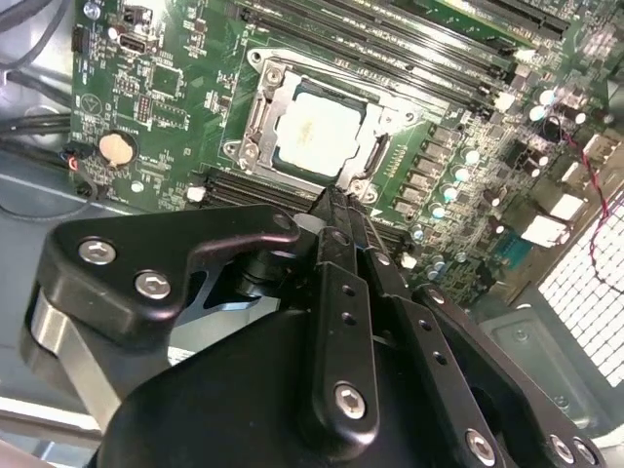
Of the spot at (17, 96) and the spot at (322, 56), which is a longer way from the camera? -> the spot at (17, 96)
The board near (176, 88) is how far from the camera (millimeters)? -> ~221 mm
How much farther from the camera is the spot at (532, 267) than the spot at (589, 86) (millimeters)? -> ~36 mm
distance camera the spot at (160, 118)
Use millimeters. -> ~230 mm
what depth is the spot at (379, 61) at
Use millimeters. -> ~210 mm
Work out how far the spot at (49, 432) is from the camera's viewpoint. Use millimeters. -> ~141 mm
